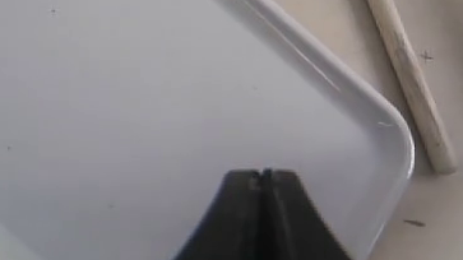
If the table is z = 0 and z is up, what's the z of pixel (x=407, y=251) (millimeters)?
0
